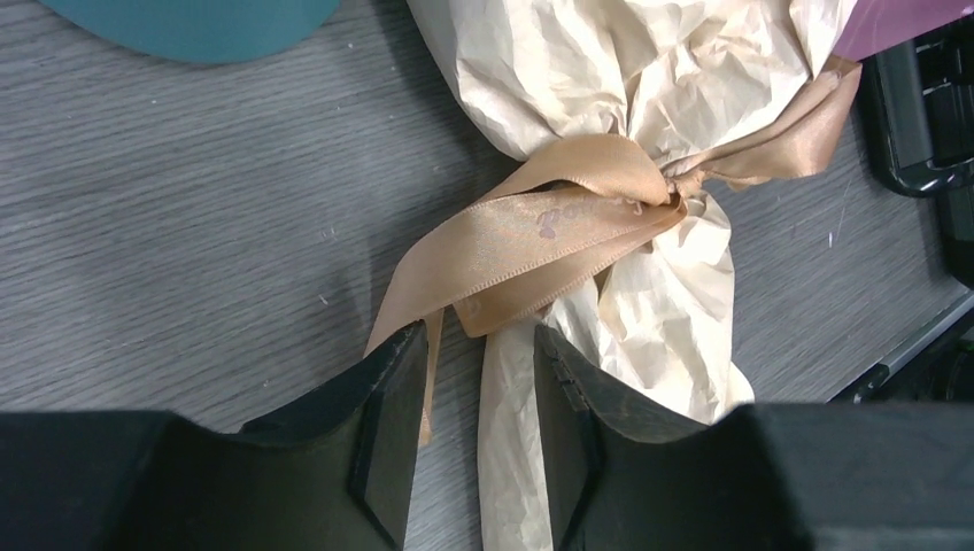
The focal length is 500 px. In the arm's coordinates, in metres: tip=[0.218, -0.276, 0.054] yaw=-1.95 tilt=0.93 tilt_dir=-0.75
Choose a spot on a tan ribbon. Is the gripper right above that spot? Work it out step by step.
Tan ribbon: at (535, 238)
Spot straight below the gripper: (472, 336)
Gap right in the image ≈ 0.008 m
Gap up in the image ≈ 0.029 m
Image right, in the arm's axes = (cos(yaw), sin(yaw)) = (cos(-1.95), sin(-1.95)) = (-0.370, -0.929)
Image up, in the arm's axes = (-sin(yaw), cos(yaw)) = (0.929, -0.370)
Move = gap right · image right + gap up · image up = 0.008 · (-0.370, -0.929) + 0.029 · (0.929, -0.370) = (0.024, -0.018) m
Target = tip + move = (0.218, -0.276) + (0.024, -0.018) = (0.242, -0.294) m
Length of the move = √(0.024² + (-0.018)²) = 0.030 m
Lined up (within 0.02 m)? 0.030 ≥ 0.02, so no
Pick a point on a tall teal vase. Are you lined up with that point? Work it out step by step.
Tall teal vase: at (198, 31)
Spot straight below the gripper: (472, 336)
Gap right in the image ≈ -0.074 m
Gap up in the image ≈ 0.086 m
Image right, in the arm's axes = (cos(yaw), sin(yaw)) = (cos(-1.95), sin(-1.95)) = (-0.370, -0.929)
Image up, in the arm's axes = (-sin(yaw), cos(yaw)) = (0.929, -0.370)
Move = gap right · image right + gap up · image up = -0.074 · (-0.370, -0.929) + 0.086 · (0.929, -0.370) = (0.107, 0.037) m
Target = tip + move = (0.218, -0.276) + (0.107, 0.037) = (0.325, -0.239) m
Length of the move = √(0.107² + 0.037²) = 0.113 m
Lined up (within 0.02 m)? 0.113 ≥ 0.02, so no
